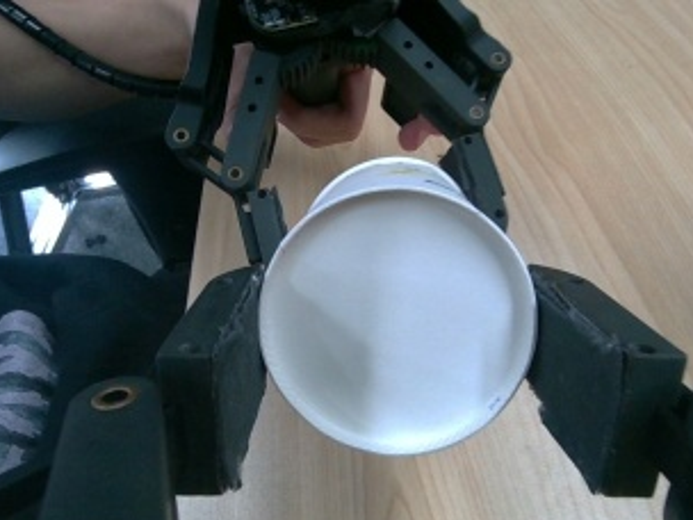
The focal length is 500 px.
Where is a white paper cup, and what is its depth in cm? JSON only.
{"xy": [400, 295], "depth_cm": 8.9}
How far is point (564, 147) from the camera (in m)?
0.308
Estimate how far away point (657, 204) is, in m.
0.269
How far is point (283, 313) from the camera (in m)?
0.090
